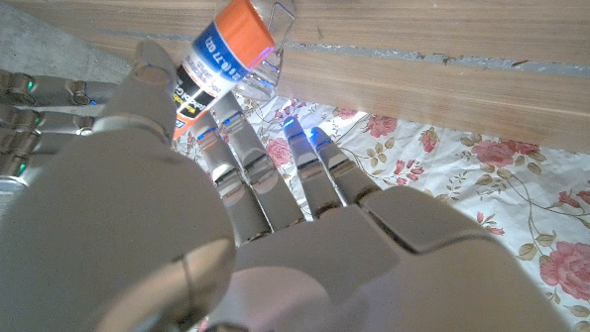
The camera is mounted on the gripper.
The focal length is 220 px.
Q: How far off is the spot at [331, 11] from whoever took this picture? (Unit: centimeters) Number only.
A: 21.9
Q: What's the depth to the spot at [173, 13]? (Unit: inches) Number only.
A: 12.3
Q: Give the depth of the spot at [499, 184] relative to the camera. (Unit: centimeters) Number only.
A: 41.3
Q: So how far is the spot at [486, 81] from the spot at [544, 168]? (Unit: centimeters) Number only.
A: 27.3
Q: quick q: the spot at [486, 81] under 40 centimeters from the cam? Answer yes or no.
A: yes
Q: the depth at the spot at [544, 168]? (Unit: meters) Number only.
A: 0.401
